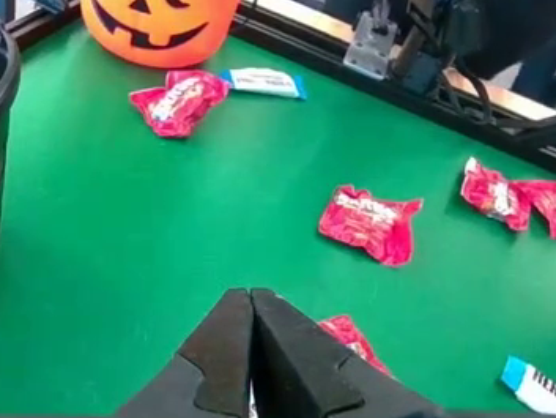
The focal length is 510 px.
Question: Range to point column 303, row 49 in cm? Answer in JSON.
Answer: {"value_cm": 61.0}

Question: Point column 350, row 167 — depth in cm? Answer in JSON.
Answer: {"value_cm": 49.4}

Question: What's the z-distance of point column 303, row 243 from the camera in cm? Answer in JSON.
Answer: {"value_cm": 40.0}

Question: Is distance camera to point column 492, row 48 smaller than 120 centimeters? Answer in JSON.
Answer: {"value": true}

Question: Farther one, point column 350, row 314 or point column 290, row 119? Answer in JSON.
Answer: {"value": "point column 290, row 119"}

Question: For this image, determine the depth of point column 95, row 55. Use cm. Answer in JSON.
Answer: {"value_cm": 48.8}

